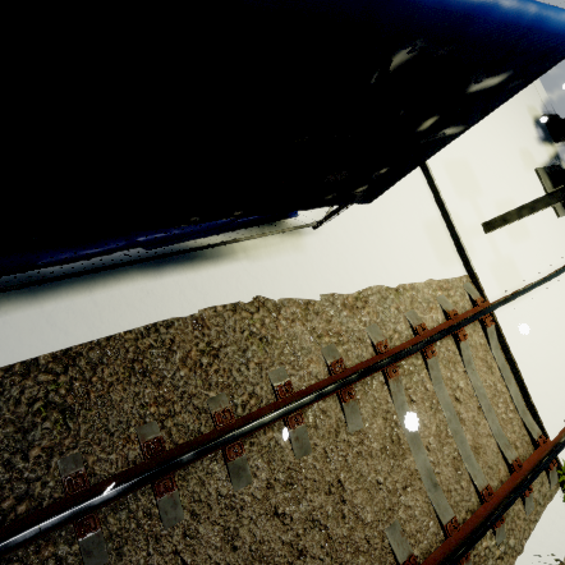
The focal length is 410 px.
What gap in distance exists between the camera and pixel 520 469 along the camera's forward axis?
17.8ft

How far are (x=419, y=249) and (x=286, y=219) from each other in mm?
2248

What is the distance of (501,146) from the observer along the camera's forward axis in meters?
7.76

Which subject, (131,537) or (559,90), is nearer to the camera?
(131,537)

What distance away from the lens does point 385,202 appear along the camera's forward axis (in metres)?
5.90

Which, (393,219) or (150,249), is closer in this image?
(150,249)

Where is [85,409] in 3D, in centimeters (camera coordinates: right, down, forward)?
(-157, 101, 325)

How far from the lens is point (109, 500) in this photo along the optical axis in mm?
2951

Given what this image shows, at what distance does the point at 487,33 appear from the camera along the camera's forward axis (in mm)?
1886

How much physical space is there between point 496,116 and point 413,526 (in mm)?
7378

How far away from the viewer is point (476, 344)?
5.91 m

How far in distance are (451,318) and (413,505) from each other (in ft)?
7.86

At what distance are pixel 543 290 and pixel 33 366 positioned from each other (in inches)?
292

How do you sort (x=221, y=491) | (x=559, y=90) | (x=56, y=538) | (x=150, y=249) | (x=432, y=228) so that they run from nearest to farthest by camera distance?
1. (x=56, y=538)
2. (x=221, y=491)
3. (x=150, y=249)
4. (x=432, y=228)
5. (x=559, y=90)

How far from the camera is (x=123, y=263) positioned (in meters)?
3.65

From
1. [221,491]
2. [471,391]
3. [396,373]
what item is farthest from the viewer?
[471,391]

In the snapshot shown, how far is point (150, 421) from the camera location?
3.43 m

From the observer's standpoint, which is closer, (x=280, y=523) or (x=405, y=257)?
(x=280, y=523)

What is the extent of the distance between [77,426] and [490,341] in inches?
213

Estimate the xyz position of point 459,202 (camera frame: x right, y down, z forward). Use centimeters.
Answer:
(282, -127, 654)

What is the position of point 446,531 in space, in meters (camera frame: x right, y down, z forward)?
(1.80, 2.73, 4.58)

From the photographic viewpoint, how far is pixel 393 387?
190 inches

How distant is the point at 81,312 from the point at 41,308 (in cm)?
30
